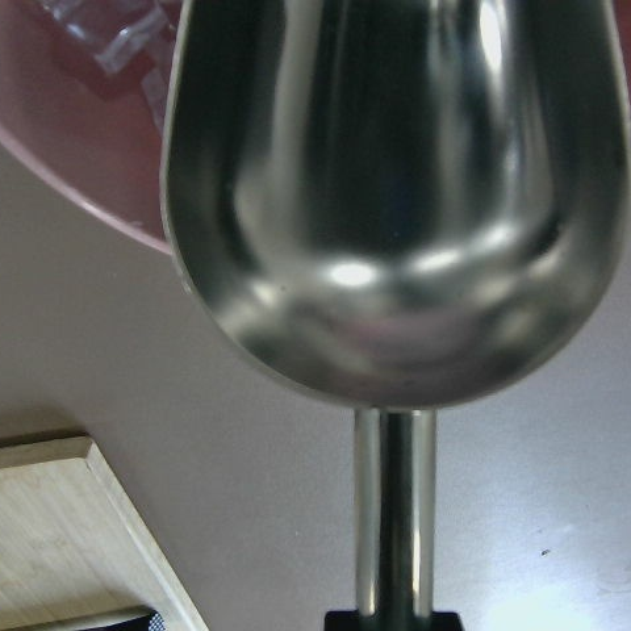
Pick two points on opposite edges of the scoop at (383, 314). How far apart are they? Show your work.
Physical size ≈ 8.0 cm
Opposite edges: (212, 314), (588, 314)
Size in the image = 588 - 212 = 376 px
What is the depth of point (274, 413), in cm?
34.2
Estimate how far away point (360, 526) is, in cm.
11.6
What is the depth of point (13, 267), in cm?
26.9
